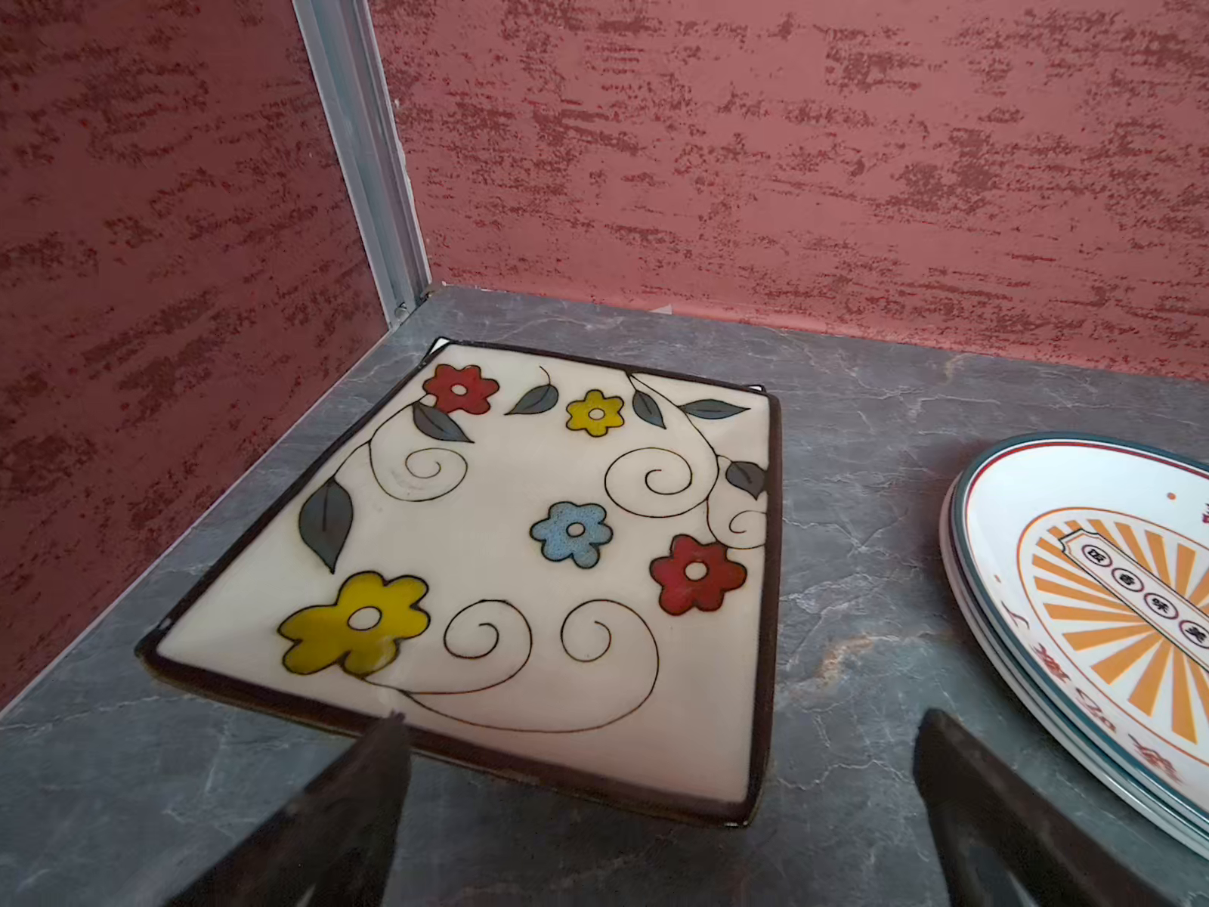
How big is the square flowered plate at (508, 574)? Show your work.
Physical size: about 21.5 cm
Edges: (258, 519), (776, 614)
Size in the image = sqrt((776 - 258)^2 + (614 - 519)^2) = 527 px
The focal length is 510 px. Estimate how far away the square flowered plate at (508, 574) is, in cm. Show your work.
Depth = focal length * physical size / size in the image = 510 * 21.5 / 527 = 20.8 cm
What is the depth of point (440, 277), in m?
0.470
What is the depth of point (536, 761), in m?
0.155
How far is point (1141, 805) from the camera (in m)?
0.166
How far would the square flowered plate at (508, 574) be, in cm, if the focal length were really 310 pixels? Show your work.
Depth = focal length * physical size / size in the image = 310 * 21.5 / 527 = 12.6 cm
